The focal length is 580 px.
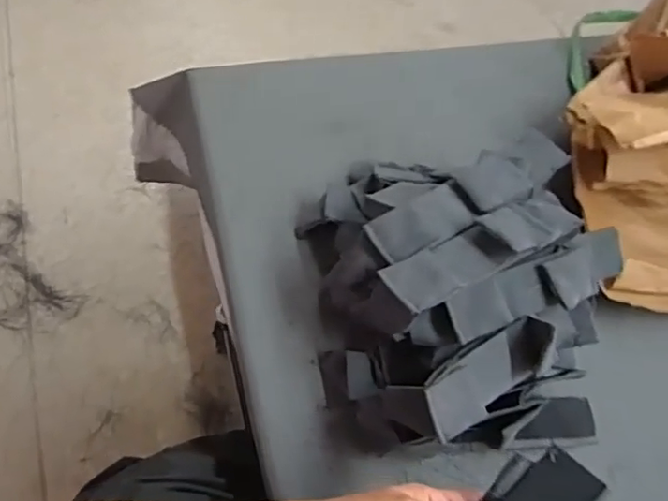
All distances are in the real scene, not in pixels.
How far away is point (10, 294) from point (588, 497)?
137.8 cm

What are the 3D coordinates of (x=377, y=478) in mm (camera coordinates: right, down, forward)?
(37, 207, 528)

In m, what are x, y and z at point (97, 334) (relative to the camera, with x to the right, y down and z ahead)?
(-0.584, 0.207, 1.355)

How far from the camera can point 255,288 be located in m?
0.588

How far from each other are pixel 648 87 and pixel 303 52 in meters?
1.342

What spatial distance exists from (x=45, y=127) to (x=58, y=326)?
2.155ft

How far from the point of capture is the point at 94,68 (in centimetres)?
178.3

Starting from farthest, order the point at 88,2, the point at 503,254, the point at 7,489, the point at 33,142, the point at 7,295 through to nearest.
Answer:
1. the point at 88,2
2. the point at 33,142
3. the point at 7,295
4. the point at 7,489
5. the point at 503,254

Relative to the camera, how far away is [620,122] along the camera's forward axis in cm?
65.2

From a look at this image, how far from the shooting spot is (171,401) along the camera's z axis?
4.374 ft

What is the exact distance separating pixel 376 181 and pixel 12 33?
5.497 feet

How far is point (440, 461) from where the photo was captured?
0.554 meters

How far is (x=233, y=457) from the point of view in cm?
57.1

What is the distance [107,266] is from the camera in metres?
1.453

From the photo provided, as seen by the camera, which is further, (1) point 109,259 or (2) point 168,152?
(1) point 109,259

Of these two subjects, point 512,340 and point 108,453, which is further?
point 108,453

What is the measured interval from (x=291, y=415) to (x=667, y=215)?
49.0 cm

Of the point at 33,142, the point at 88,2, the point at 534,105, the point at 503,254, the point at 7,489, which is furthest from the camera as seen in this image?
the point at 88,2

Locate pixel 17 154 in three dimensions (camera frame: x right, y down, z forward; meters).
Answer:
(-0.912, -0.279, 1.578)

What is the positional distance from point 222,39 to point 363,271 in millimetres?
1551

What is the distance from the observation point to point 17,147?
1589mm

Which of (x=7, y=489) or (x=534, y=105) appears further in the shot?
(x=7, y=489)

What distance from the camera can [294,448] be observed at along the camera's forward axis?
0.524 meters
